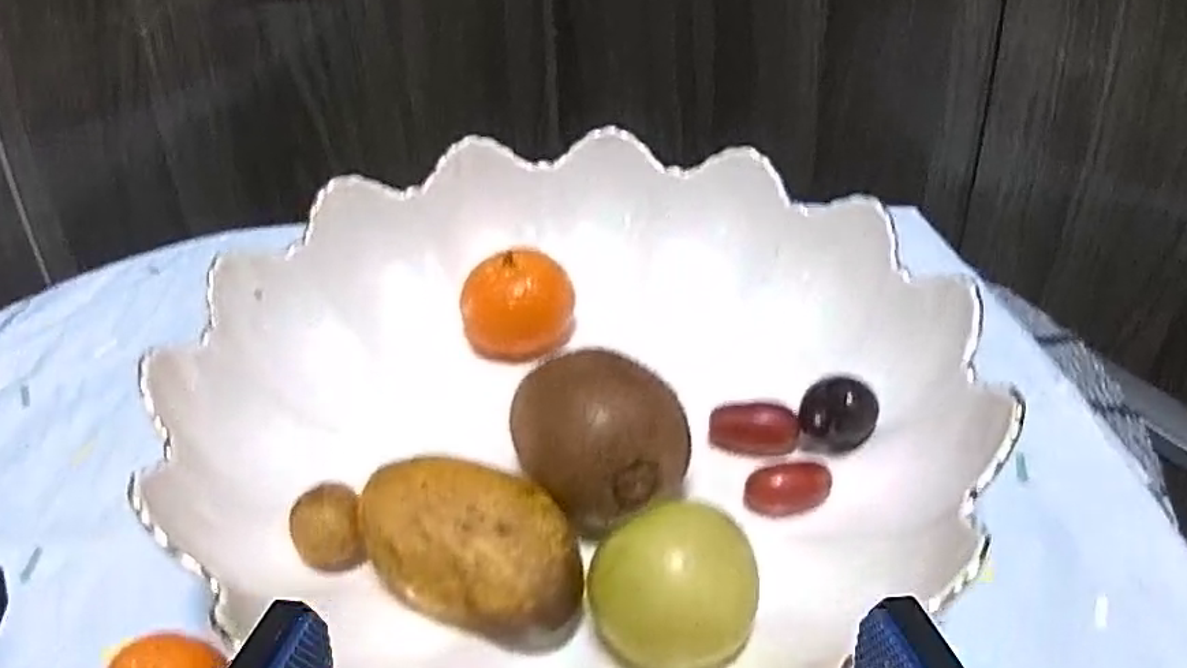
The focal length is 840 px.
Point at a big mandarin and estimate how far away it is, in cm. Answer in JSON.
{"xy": [514, 301], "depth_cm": 33.1}
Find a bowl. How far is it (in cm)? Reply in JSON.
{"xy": [332, 362], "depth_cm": 32.7}
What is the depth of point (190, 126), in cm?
50.2
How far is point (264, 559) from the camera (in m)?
0.242
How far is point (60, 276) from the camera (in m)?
0.483
